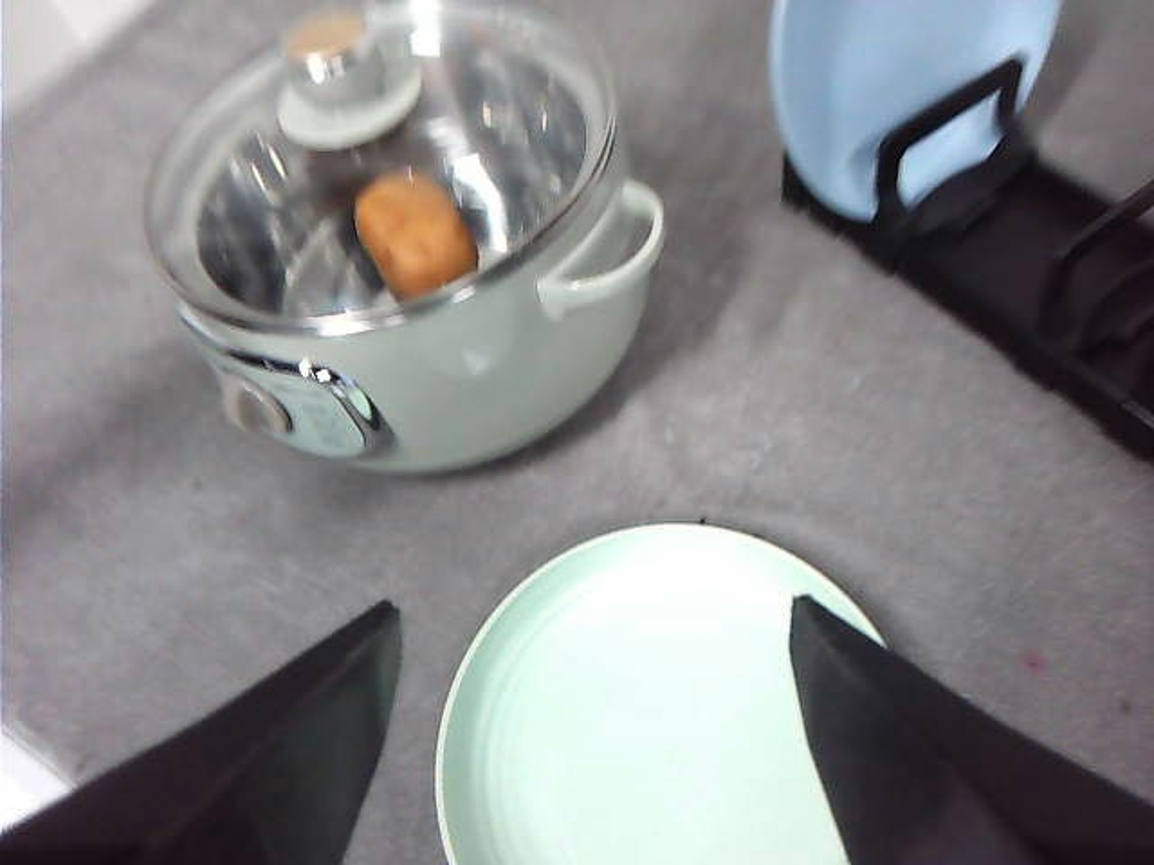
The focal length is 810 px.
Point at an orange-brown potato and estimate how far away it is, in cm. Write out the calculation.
Pixel: (419, 242)
Edge pixels: (370, 255), (455, 208)
Size in pixels = √((455 - 370)² + (255 - 208)²) = 97 px
Actual size ≈ 5.4 cm
Depth = focal length · actual size / size in pixels = 810 · 5.4 / 97 = 45.1 cm
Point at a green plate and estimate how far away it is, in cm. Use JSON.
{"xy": [622, 719], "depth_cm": 36.3}
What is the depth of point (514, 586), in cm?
41.6
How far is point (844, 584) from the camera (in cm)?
38.8
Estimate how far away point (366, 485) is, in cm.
46.6
